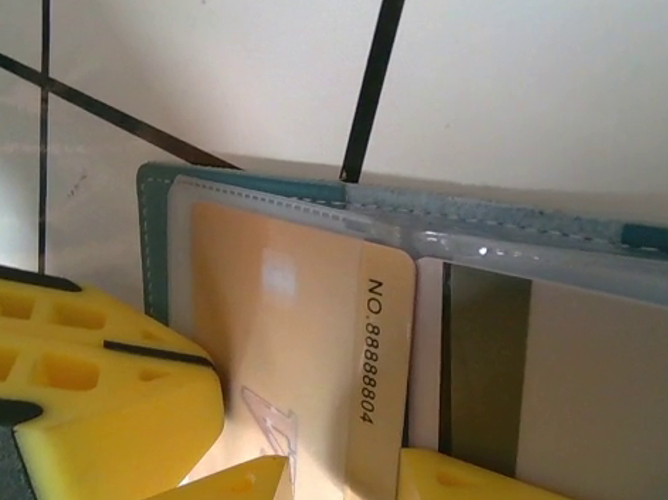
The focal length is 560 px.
the yellow-orange credit card at 284,313 camera range	10.4 cm.
the greyish credit card at 631,412 depth estimate	7.0 cm.
point 24,38 camera depth	15.0 cm.
the teal card holder at 155,235 range from camera	12.9 cm.
estimated 3D distance, the greyish credit card at 631,412 to the teal card holder at 155,235	10.2 cm.
camera range to point 27,296	11.1 cm.
point 183,133 depth	11.9 cm.
